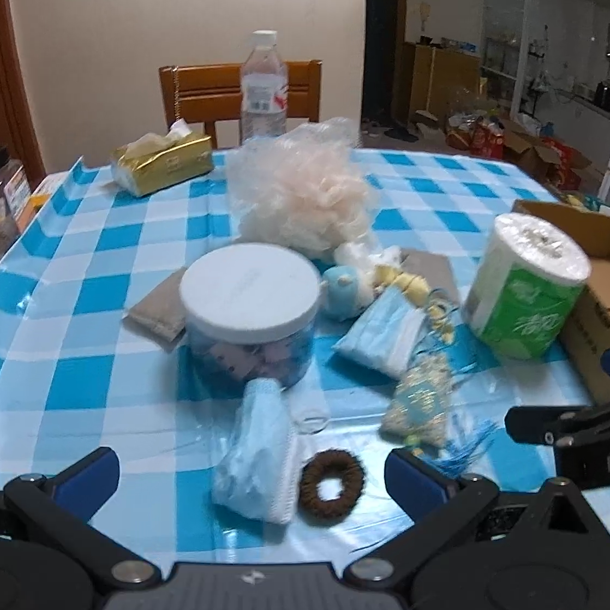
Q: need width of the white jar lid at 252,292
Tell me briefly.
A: 0.094 m or so.
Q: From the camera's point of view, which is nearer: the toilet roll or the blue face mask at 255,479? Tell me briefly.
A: It looks like the blue face mask is nearer.
